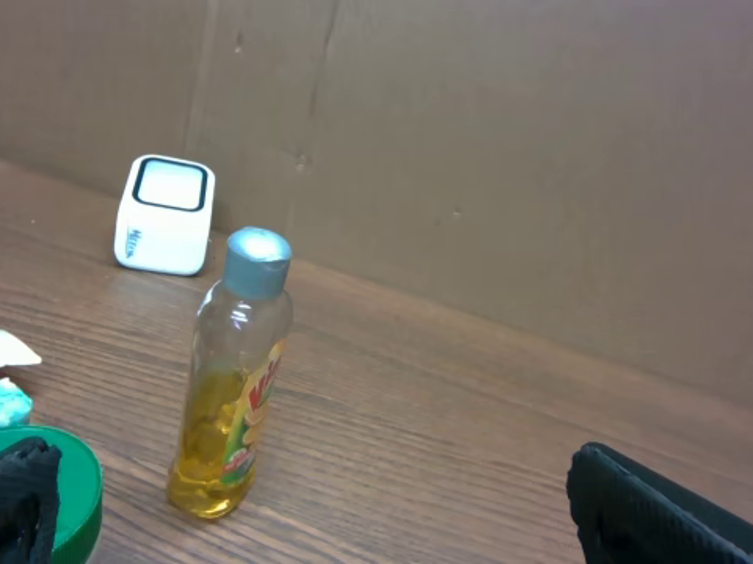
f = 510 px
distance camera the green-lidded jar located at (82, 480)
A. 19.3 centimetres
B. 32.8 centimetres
A.
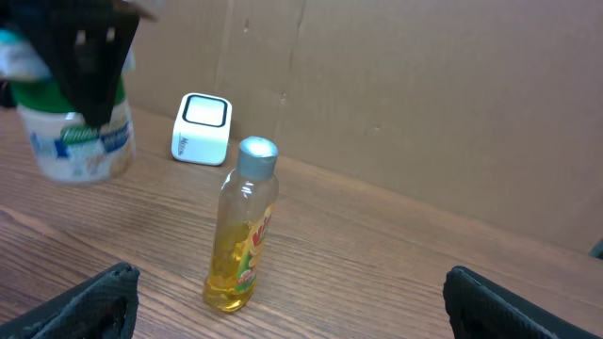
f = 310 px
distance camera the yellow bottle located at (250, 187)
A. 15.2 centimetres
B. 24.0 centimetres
B.
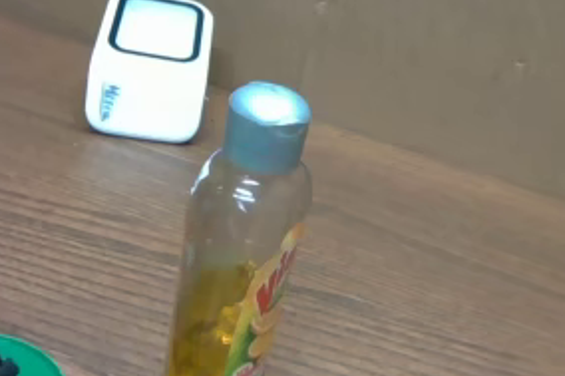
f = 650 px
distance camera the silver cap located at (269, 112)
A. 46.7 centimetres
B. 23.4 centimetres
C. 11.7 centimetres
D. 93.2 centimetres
B.
